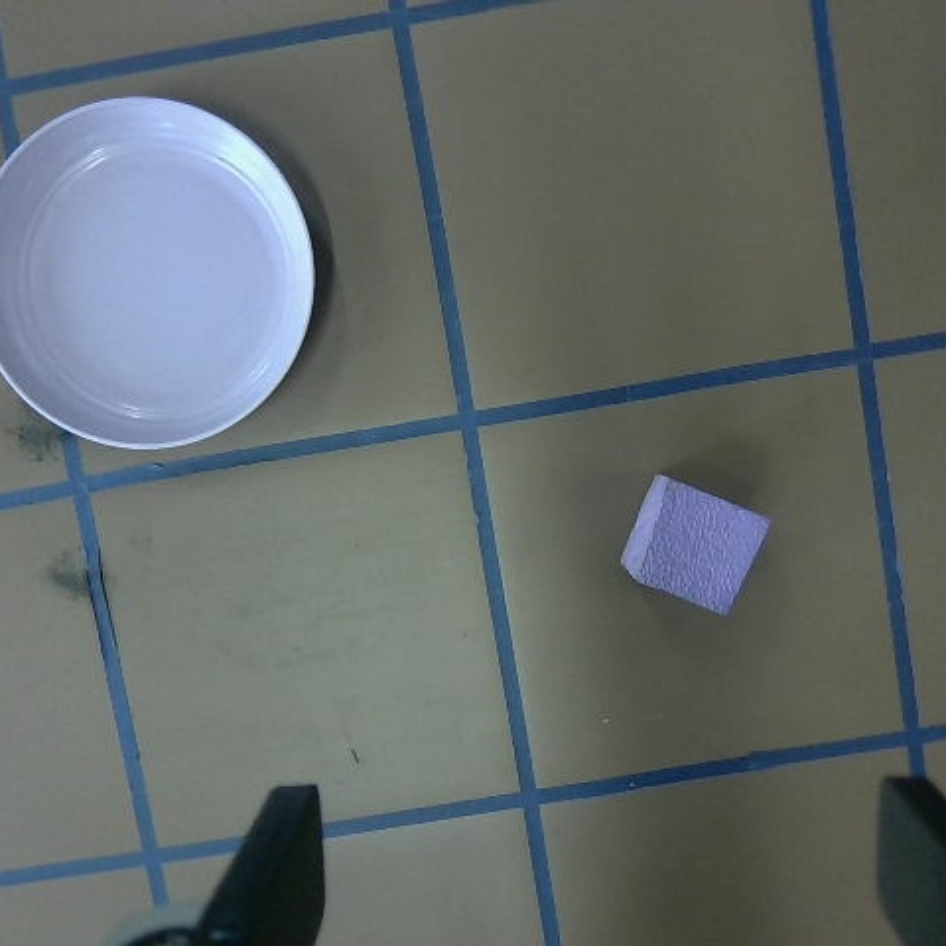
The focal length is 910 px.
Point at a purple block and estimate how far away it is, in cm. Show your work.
Location: (696, 546)
Edges: (636, 522), (749, 569)
Size in pixels = sqrt((749 - 636)^2 + (569 - 522)^2) = 122 px
True size ≈ 6.8 cm
Distance from the camera = focal length * true size / size in pixels = 910 * 6.8 / 122 = 50.7 cm
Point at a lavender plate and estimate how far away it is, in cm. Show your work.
Location: (142, 269)
Edges: (141, 97), (141, 450)
Size in pixels = 450 - 97 = 353 px
True size ≈ 20.0 cm
Distance from the camera = focal length * true size / size in pixels = 910 * 20.0 / 353 = 51.6 cm
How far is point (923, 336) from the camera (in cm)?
54.4
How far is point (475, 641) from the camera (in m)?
0.56
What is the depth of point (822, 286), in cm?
54.3
